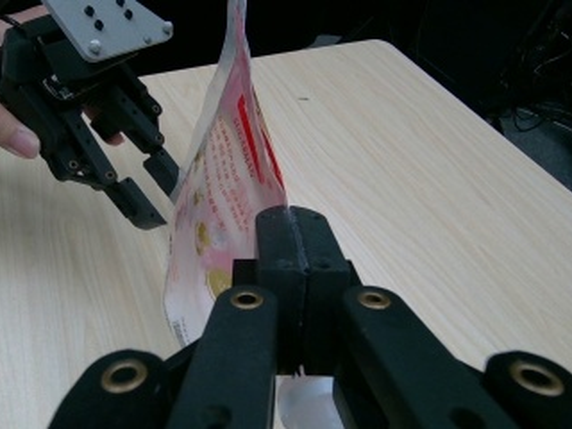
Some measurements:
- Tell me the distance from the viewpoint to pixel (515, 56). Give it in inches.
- 57.3 inches
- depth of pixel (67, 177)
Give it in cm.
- 22.5 centimeters
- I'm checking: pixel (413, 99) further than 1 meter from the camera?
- Nope
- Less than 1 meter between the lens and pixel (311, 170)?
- Yep
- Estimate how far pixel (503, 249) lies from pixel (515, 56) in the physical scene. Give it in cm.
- 135.3 centimeters
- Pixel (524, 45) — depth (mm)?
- 1443 millimeters
